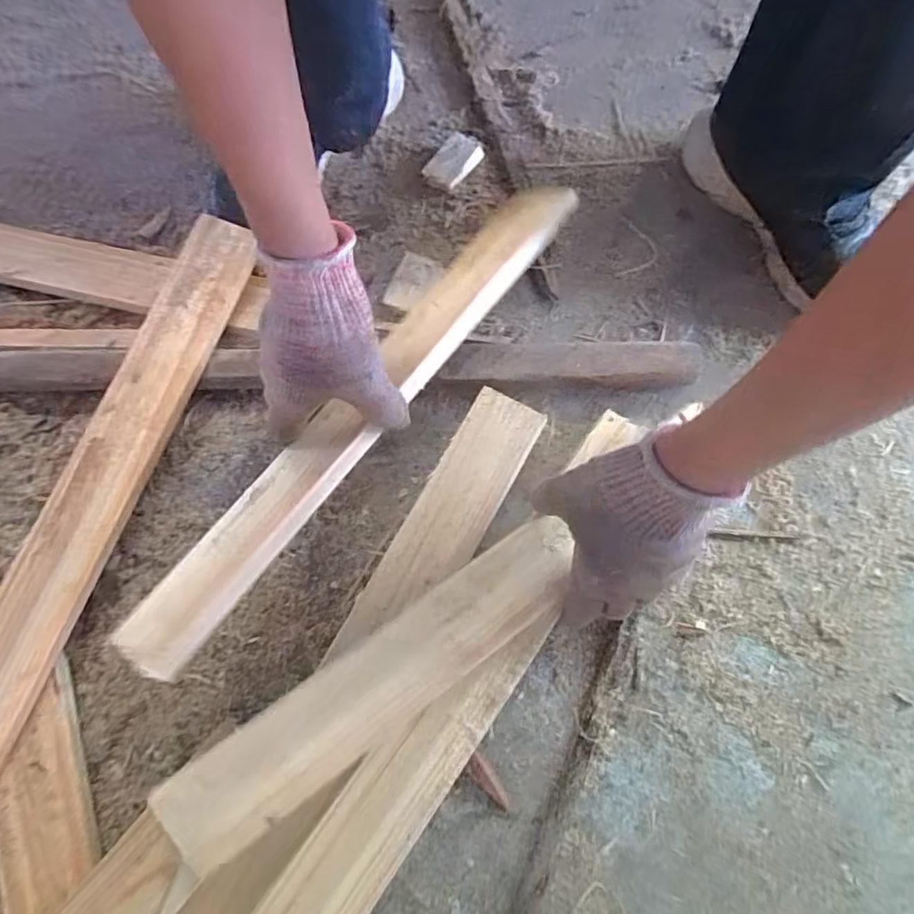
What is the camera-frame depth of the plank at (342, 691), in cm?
38.6
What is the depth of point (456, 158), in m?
0.60
